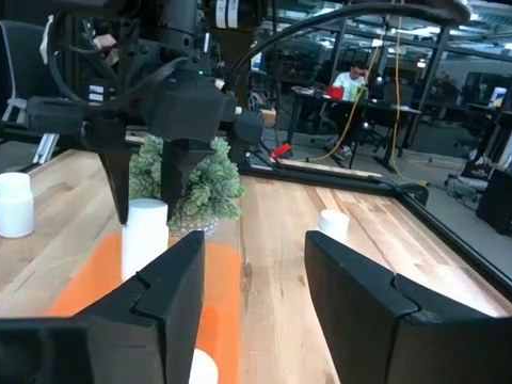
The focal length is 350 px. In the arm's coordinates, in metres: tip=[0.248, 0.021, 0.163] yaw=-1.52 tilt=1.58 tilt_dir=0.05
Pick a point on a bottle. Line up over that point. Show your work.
Bottle: at (14, 197)
Where the gripper would land: below the image
Offset right in the image ≈ -0.245 m
Offset up in the image ≈ 0.271 m
Image right, in the arm's axes = (cos(yaw), sin(yaw)) = (cos(-1.52), sin(-1.52)) = (0.051, -0.999)
Image up, in the arm's axes = (-sin(yaw), cos(yaw)) = (0.999, 0.051)
Move = offset right * image right + offset up * image up = -0.245 * (0.051, -0.999) + 0.271 * (0.999, 0.051) = (0.258, 0.259) m
New position = tip + move = (0.248, 0.021) + (0.258, 0.259) = (0.506, 0.280) m
Length of the move = sqrt(0.258^2 + 0.259^2) = 0.366 m
Lined up already (within 0.02 m)? 0.366 >= 0.02, so no
